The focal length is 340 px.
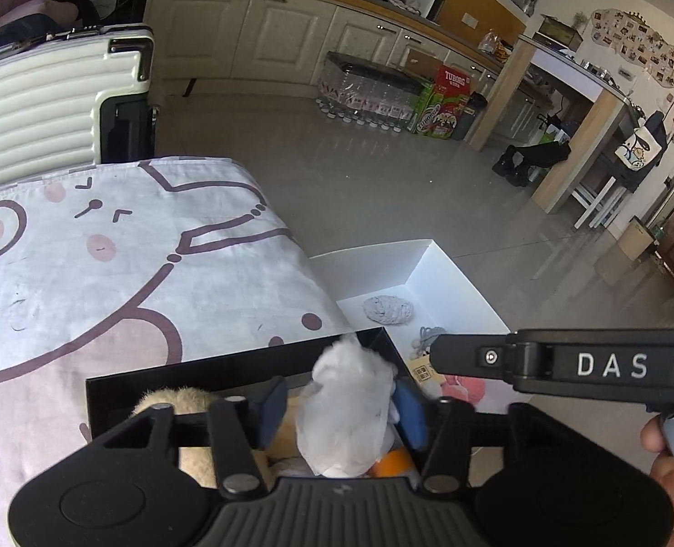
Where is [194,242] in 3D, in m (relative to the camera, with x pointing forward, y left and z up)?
(0.328, 0.146, 0.034)

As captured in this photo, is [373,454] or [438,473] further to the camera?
[373,454]

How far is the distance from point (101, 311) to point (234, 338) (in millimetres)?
123

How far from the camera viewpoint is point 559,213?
1504mm

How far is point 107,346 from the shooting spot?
22.0 cm

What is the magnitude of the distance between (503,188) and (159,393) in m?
1.56

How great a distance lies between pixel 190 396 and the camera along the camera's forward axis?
0.497ft

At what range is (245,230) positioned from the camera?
365 millimetres

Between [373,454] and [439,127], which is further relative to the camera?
[439,127]

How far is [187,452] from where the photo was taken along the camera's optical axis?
0.420 ft

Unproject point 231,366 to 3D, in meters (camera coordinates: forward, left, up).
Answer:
(0.190, 0.063, -0.054)

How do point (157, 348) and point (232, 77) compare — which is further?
point (232, 77)

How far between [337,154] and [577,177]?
46.07 inches

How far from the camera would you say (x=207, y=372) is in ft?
0.59

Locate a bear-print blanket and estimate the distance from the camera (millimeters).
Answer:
[169,265], 296 millimeters

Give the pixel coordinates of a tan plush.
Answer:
(179, 399)

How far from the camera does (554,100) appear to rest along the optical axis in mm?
2046

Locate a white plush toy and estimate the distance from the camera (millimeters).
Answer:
(347, 410), 119 millimeters

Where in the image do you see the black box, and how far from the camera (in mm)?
(206, 374), 183 mm

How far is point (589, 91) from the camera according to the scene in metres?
1.07

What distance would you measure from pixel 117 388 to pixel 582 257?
1.61 metres
